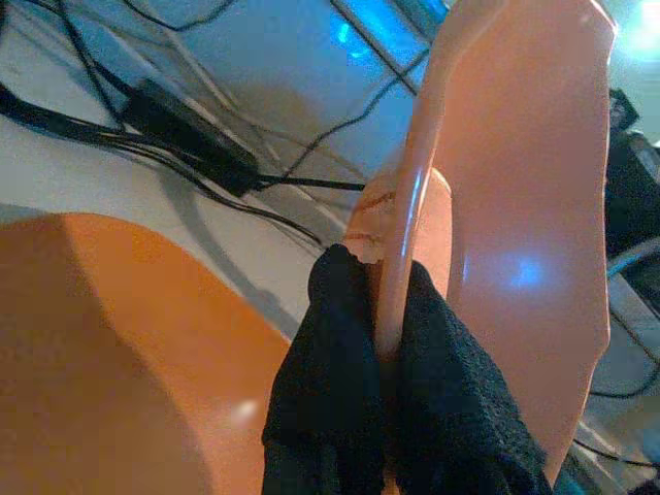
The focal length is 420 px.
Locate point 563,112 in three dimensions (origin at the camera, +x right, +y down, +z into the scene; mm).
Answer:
(95, -56, 170)

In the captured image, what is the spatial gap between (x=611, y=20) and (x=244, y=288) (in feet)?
0.785

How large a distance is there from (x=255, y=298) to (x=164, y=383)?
0.115 m

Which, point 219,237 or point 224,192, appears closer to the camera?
point 219,237

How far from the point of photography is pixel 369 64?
41.0 centimetres

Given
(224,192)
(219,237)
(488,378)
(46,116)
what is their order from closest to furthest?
(488,378) < (46,116) < (219,237) < (224,192)

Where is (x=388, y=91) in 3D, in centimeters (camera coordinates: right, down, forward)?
(5.6, -16.1, 42.2)

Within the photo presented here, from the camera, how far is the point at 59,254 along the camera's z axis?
157mm

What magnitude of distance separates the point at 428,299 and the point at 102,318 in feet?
0.486

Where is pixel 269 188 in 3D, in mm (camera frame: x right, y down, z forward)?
(-67, -64, 438)

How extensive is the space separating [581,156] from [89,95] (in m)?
0.324

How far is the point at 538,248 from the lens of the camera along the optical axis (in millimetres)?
196

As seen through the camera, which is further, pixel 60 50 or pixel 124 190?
pixel 60 50

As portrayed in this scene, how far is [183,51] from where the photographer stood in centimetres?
38.7

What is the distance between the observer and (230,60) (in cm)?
40.1

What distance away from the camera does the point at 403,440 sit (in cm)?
6.2

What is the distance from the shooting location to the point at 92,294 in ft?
0.545

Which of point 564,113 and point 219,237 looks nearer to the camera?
point 564,113

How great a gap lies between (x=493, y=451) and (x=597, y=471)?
0.774m

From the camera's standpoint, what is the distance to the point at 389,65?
0.410 meters

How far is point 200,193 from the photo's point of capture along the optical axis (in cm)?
33.9

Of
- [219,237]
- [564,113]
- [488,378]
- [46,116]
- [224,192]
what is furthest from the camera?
[224,192]

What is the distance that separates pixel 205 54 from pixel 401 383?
41.3 centimetres
